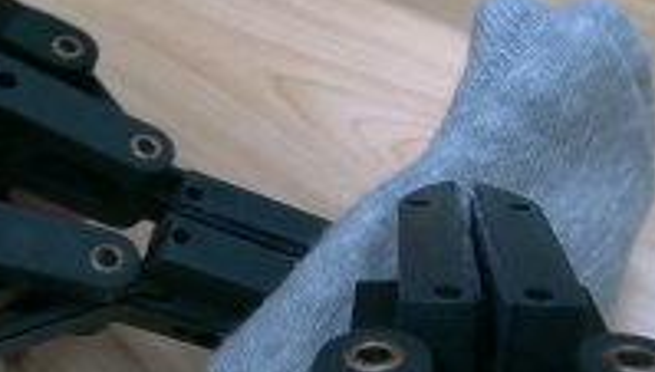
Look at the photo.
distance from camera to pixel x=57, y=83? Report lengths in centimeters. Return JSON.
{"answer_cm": 12.4}
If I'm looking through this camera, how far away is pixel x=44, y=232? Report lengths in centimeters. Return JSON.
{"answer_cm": 10.7}
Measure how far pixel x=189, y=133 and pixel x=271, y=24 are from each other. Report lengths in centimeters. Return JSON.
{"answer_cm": 4.8}
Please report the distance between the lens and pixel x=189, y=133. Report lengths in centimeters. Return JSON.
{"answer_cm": 19.8}
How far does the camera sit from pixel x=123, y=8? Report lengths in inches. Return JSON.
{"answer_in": 9.7}
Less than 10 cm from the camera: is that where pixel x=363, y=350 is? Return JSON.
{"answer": true}
